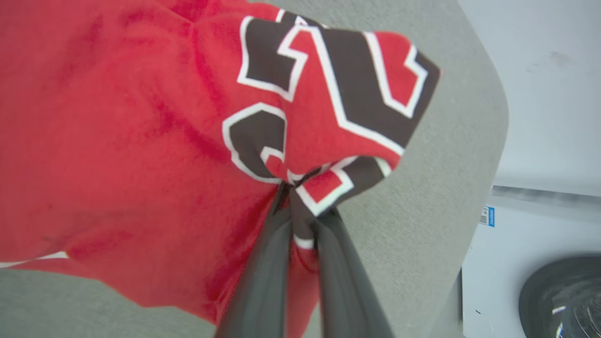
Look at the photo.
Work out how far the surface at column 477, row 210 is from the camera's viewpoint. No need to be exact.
~12 in.
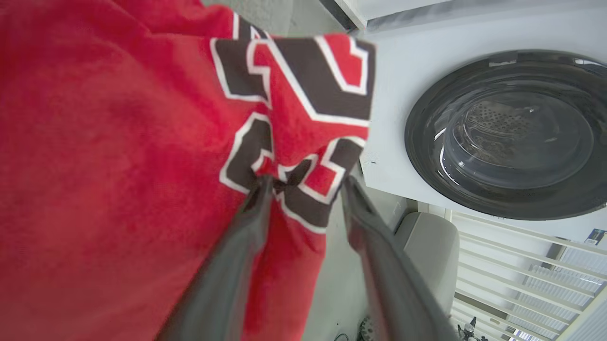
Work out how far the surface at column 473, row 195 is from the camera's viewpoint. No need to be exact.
~26 in.
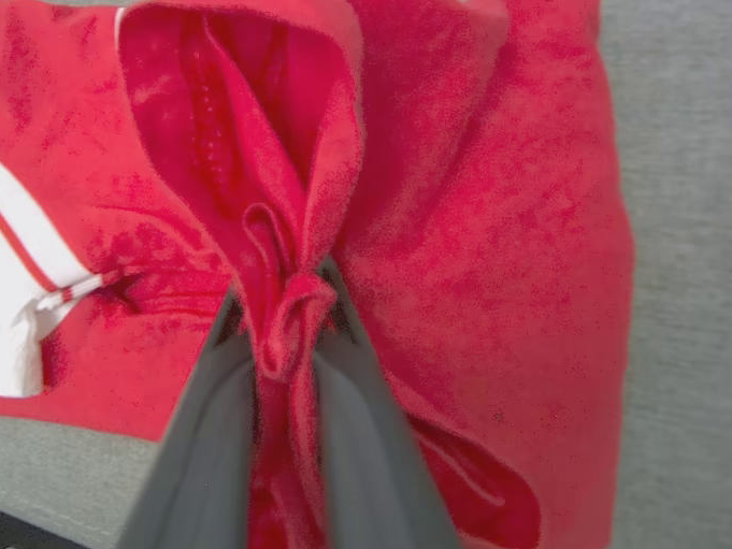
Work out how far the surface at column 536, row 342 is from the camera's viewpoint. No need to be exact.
~6 in.
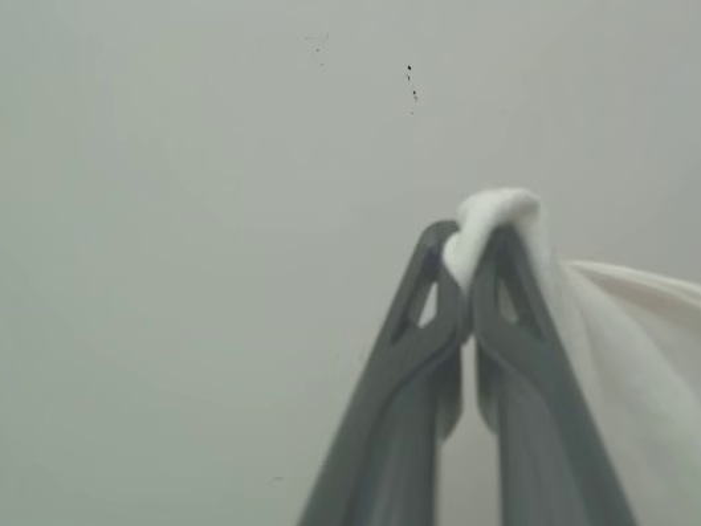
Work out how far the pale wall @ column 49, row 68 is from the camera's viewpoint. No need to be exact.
~26 in.
